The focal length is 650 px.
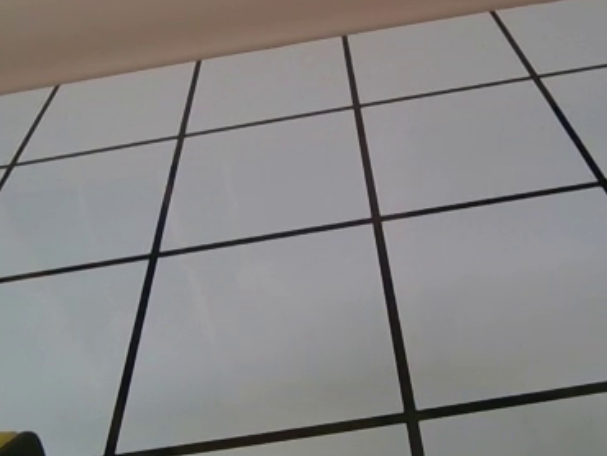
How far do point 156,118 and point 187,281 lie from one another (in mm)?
150

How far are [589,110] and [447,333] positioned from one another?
0.161 metres

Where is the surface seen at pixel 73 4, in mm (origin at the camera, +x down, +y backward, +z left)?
(-157, -461, 161)

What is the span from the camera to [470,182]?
29.1 centimetres

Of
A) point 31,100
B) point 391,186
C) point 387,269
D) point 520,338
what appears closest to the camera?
point 520,338

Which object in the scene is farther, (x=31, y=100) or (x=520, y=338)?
(x=31, y=100)

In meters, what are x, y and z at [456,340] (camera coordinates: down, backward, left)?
(0.040, -0.226, -0.054)

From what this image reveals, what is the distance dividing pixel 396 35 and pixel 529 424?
293mm

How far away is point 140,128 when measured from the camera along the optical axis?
38.5 centimetres

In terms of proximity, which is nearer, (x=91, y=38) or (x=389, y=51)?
(x=389, y=51)

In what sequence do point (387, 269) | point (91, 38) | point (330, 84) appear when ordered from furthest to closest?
point (91, 38), point (330, 84), point (387, 269)

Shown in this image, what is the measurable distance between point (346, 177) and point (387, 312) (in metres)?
0.089

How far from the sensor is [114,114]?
406mm

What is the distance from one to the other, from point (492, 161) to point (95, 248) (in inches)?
7.45

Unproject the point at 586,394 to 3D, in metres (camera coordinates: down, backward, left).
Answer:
(0.053, -0.199, -0.090)

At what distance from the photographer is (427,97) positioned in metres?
0.355

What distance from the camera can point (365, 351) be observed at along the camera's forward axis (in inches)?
9.04

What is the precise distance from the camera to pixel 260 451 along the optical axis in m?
0.207

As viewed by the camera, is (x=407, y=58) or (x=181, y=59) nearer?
(x=407, y=58)

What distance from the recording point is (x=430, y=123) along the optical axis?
1.096 feet

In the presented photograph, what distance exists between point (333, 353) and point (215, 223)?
0.324 feet

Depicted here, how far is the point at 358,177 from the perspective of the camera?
1.014 feet

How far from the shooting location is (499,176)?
0.290 metres
